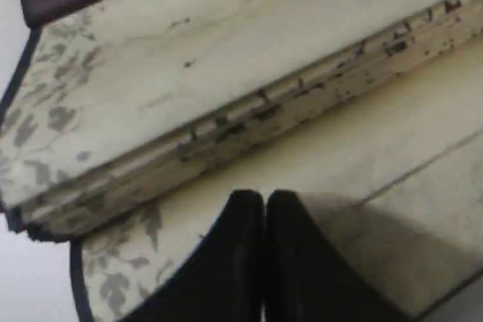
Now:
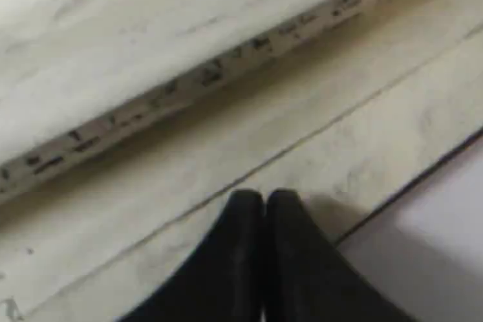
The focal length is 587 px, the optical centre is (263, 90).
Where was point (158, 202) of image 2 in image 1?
out of view
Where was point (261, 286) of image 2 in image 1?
on the gripper
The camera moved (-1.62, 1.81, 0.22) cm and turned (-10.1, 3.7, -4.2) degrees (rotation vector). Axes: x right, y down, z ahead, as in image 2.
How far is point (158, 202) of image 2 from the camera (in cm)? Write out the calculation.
Same point in image 1: out of view, so can't triangulate
Depth by eye ≈ 13.0 cm
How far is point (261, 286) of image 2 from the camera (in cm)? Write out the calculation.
Same point in image 1: it moves with the camera, so can't triangulate
Depth by eye ≈ 10.2 cm
